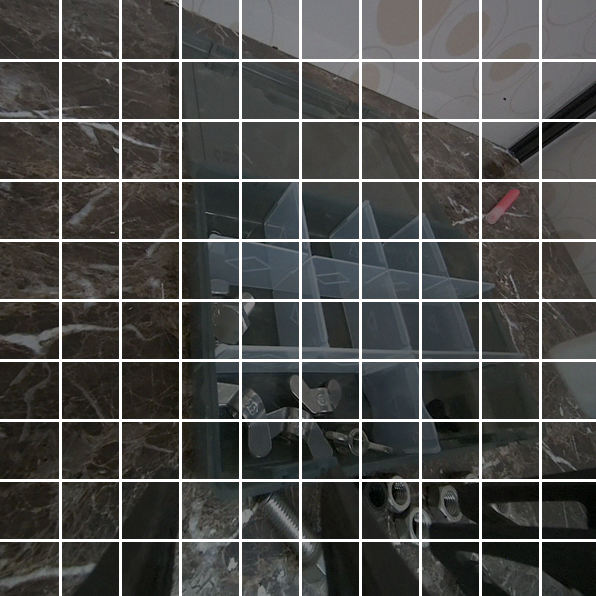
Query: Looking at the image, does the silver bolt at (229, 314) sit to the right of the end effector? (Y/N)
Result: N.
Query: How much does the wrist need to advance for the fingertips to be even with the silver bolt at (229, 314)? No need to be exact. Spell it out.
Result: Twelve centimetres.
